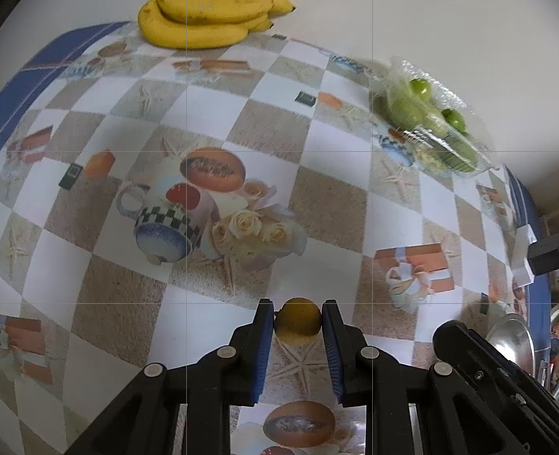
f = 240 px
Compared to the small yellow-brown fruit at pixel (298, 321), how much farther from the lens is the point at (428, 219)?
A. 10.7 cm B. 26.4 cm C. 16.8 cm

A

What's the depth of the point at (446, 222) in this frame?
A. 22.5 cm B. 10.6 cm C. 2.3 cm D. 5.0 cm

A

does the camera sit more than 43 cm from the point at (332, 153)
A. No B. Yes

A

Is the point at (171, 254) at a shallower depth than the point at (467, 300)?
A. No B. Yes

B

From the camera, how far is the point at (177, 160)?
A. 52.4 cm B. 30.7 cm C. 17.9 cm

C

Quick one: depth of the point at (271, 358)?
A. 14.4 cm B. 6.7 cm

A

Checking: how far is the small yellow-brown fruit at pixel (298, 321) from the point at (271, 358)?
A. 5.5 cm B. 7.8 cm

A

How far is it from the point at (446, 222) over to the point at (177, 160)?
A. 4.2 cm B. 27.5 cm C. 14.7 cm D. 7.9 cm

B

